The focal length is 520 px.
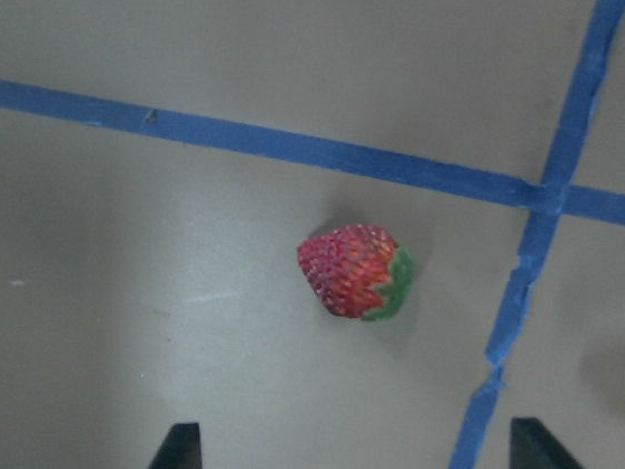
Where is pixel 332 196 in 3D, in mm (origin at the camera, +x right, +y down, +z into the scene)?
(7, -13, 181)

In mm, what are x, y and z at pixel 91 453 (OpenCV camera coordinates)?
(-96, 96, 224)

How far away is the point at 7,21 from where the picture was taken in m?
0.18

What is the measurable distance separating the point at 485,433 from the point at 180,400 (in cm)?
12.0

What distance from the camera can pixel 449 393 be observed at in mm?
193

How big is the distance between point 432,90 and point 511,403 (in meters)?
0.12

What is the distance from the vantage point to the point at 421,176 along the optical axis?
174 millimetres

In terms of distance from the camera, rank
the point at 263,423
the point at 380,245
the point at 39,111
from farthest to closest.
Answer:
the point at 263,423 > the point at 39,111 > the point at 380,245

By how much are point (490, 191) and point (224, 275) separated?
9.8 cm

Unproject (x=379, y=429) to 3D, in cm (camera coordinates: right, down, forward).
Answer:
(2.6, 7.6, 20.1)

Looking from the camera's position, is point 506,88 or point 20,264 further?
point 20,264

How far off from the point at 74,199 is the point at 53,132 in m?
0.03

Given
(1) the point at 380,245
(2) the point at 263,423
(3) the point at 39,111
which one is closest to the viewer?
(1) the point at 380,245

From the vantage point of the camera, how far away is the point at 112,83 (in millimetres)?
181

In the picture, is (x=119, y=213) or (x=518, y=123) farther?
(x=119, y=213)

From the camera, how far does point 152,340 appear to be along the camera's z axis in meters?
0.20

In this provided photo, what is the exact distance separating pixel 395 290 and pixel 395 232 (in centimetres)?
2.7

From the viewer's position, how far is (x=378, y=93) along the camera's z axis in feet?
0.56

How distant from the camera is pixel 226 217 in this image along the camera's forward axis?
0.616 feet

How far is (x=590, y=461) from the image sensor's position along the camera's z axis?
19.2cm

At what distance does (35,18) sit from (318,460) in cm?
19.4

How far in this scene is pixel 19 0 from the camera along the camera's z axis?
0.586 feet
